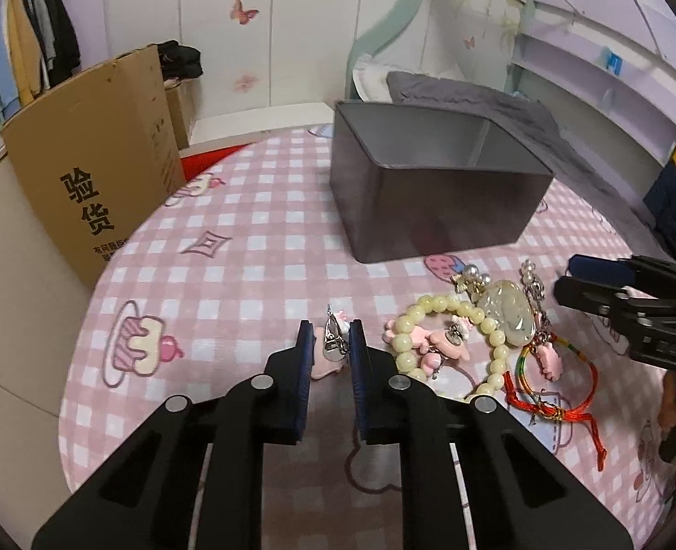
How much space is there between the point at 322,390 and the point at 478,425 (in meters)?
0.076

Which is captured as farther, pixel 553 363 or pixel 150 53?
pixel 150 53

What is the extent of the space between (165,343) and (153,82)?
0.779m

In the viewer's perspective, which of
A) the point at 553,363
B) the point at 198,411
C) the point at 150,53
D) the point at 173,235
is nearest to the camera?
the point at 198,411

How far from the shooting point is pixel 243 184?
8.19 inches

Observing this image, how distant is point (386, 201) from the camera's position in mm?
132

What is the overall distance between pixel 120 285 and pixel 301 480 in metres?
0.153

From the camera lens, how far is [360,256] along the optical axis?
0.165 metres

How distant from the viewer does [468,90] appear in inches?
38.86

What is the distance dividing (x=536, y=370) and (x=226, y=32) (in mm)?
1359

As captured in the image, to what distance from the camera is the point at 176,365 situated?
0.388ft

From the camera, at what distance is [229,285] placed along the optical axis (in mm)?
150

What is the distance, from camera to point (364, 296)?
0.505 feet

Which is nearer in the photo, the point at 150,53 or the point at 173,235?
the point at 173,235

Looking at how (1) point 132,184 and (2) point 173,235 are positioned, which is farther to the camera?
(1) point 132,184

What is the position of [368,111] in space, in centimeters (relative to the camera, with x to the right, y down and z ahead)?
(2.2, -11.6, 17.7)

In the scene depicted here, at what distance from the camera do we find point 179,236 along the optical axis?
169 mm

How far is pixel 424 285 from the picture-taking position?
0.161m

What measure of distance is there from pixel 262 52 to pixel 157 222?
118.3 cm

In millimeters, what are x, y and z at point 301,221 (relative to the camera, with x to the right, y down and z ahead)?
(-25, -36, 186)

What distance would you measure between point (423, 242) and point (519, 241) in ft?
0.333

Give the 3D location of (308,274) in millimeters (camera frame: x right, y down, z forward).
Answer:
(-17, 0, 160)

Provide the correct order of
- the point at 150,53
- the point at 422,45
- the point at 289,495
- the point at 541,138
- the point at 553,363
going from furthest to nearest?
the point at 422,45 → the point at 541,138 → the point at 150,53 → the point at 553,363 → the point at 289,495
